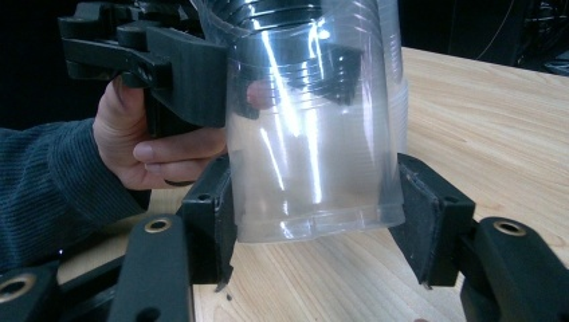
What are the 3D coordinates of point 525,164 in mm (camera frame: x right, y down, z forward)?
(216, 2, 257)

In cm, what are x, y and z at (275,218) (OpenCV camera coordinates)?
(-0.2, 1.6, 8.3)

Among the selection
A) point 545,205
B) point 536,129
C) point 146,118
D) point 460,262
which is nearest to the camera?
point 460,262

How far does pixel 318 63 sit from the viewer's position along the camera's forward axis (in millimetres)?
80

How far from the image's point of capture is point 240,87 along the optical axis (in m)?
0.083

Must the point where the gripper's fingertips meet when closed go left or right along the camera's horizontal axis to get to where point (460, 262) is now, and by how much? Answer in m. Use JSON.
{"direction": "right", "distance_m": 0.038}

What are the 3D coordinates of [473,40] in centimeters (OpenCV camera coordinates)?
(87.7, -55.9, 133.5)

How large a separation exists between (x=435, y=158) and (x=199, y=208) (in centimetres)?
27.4

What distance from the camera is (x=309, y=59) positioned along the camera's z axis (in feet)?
0.261

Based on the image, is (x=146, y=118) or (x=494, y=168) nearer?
(x=146, y=118)

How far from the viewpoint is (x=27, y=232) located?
0.231m

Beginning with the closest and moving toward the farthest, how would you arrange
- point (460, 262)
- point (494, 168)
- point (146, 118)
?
1. point (460, 262)
2. point (146, 118)
3. point (494, 168)

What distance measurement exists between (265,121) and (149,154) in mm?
143

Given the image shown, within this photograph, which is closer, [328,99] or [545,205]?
[328,99]

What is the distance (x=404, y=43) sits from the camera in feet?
5.046

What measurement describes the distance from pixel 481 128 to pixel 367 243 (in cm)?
19.8

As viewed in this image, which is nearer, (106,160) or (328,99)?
(328,99)

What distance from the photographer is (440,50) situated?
145.2cm

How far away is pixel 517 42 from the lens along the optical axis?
1.282 meters

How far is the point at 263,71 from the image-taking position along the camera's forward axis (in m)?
0.081

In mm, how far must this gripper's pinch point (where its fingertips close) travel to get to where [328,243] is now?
138

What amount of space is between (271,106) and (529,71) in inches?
18.08

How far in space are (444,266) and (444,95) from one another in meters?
0.362

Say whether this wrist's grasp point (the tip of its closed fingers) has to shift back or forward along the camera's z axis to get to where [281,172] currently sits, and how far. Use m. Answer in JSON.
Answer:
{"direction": "back", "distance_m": 0.030}

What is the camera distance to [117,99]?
0.178 metres

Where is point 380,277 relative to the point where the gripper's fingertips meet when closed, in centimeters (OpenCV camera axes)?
(5.9, 7.2, 9.0)

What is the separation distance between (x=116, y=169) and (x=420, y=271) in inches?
9.10
